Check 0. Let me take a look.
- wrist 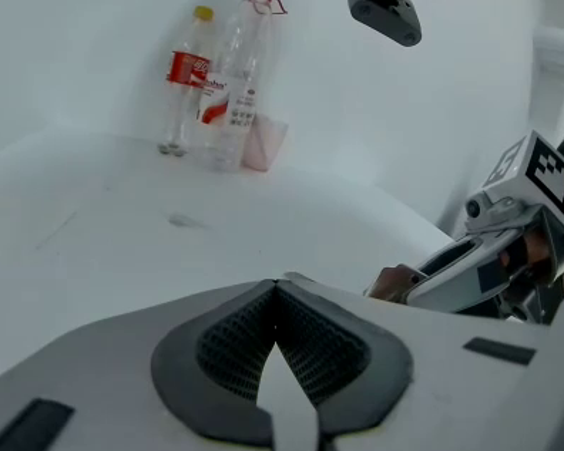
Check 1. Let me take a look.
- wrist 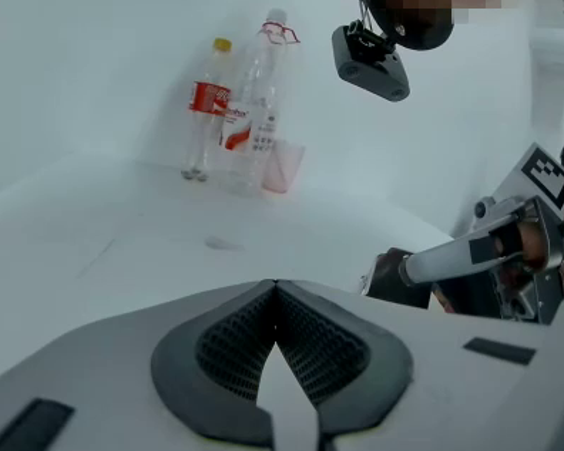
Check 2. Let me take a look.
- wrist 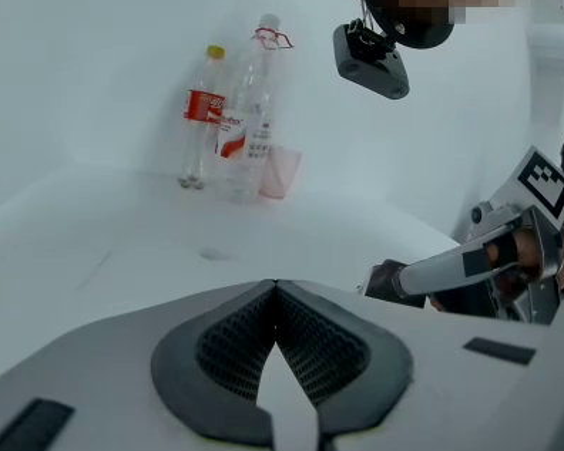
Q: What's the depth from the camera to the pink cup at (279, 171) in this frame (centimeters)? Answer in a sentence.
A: Looking through the camera, the pink cup at (279, 171) is about 44.4 cm away.
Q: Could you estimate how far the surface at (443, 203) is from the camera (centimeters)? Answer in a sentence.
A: Along the camera's viewing axis, the surface at (443, 203) is 81.4 cm out.
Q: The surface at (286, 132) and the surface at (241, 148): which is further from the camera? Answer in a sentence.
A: Between the surface at (286, 132) and the surface at (241, 148), the object deeper in the scene is the surface at (286, 132).
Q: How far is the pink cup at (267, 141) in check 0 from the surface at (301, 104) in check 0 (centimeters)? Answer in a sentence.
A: The vector from the pink cup at (267, 141) in check 0 to the surface at (301, 104) in check 0 has a length of 11.2 cm.
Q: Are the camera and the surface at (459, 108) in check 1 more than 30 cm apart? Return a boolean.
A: True
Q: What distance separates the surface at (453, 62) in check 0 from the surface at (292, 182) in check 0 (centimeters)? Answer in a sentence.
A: The actual distance between the surface at (453, 62) in check 0 and the surface at (292, 182) in check 0 is close to 68.0 cm.
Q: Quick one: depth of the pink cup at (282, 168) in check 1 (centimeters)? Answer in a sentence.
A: Relative to the camera, the pink cup at (282, 168) in check 1 sits at a depth of 44.3 cm.
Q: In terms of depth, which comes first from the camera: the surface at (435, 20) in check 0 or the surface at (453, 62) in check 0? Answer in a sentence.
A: The surface at (435, 20) in check 0 and the surface at (453, 62) in check 0 differ in depth, and the closer of them is the surface at (435, 20) in check 0.
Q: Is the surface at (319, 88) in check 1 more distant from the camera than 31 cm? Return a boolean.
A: True
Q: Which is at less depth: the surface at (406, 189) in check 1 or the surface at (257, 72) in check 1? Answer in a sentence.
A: Measured from the camera, the closer of the surface at (406, 189) in check 1 and the surface at (257, 72) in check 1 is the surface at (257, 72) in check 1.
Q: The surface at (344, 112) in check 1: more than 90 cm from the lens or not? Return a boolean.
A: False
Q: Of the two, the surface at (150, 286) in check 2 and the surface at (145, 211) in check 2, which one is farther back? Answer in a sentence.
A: Between the surface at (150, 286) in check 2 and the surface at (145, 211) in check 2, the greater distance from the camera belongs to the surface at (145, 211) in check 2.
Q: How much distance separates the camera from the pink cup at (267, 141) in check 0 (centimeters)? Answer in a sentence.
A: The z-distance from the camera to the pink cup at (267, 141) in check 0 is 37.1 cm.
